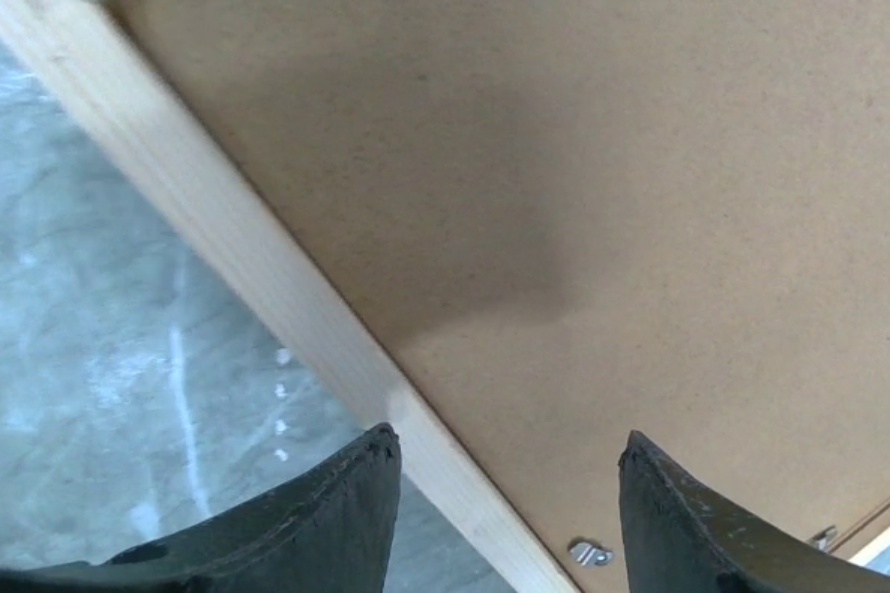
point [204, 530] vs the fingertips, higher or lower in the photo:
lower
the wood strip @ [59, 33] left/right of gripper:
left
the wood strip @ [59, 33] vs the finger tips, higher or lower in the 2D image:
higher
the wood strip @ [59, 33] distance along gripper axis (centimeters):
2.4
